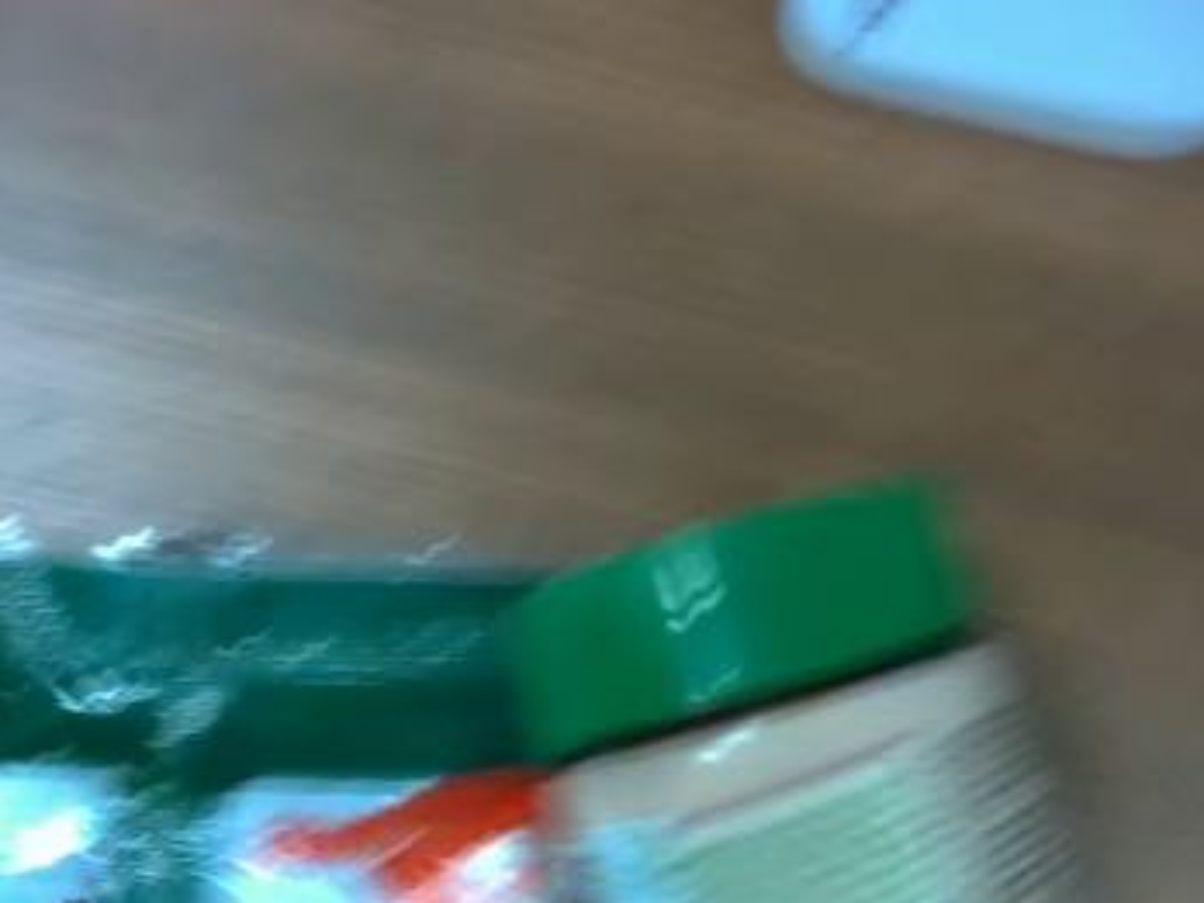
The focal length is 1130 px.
Tell me if the green cap located at 794,596 would slide into a 1 cm opening without touching the sides.
(a) Yes
(b) No
b
How long do you think the green cap located at 794,596 is?
(a) 6.9 cm
(b) 13.3 cm
a
What is the depth value of the jar located at 811,821?
(a) 6.6 cm
(b) 14.0 cm
b
